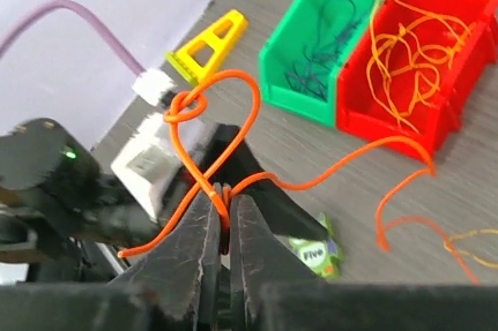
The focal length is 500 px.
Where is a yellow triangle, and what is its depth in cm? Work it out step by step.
Location: (217, 38)
Opposite edges: (178, 72), (248, 23)
Apparent size = √((248 − 178)² + (72 − 23)²) = 85 px
Physical size ≈ 13.5 cm
Depth = focal length × physical size / apparent size = 500 × 13.5 / 85 = 79.4 cm
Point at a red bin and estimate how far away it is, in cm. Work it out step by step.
Location: (429, 119)
Opposite edges: (366, 31), (472, 89)
Apparent size = √((472 − 366)² + (89 − 31)²) = 121 px
Physical size ≈ 12.7 cm
Depth = focal length × physical size / apparent size = 500 × 12.7 / 121 = 52.5 cm
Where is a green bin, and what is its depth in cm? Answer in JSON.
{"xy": [320, 31], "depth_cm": 67.8}
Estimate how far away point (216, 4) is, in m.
0.863
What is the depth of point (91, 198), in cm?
37.2
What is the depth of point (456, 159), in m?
0.522
